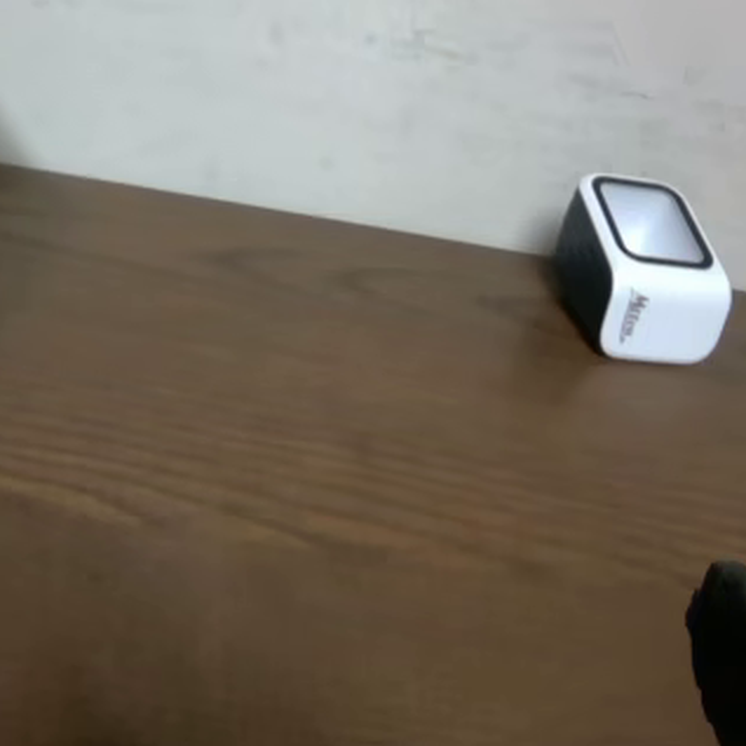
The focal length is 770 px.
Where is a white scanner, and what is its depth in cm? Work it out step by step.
Position in the image: (646, 268)
Edge pixels: (555, 250), (731, 294)
Span in pixels = sqrt((731 - 555)^2 + (294 - 250)^2) = 181 px
Real span ≈ 12.0 cm
Distance from the camera = focal length * real span / span in pixels = 770 * 12.0 / 181 = 51.0 cm
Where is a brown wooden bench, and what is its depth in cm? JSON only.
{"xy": [263, 456], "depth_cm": 36.4}
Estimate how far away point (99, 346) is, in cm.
41.3
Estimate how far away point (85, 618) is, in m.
0.274
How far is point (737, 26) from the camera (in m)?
0.528
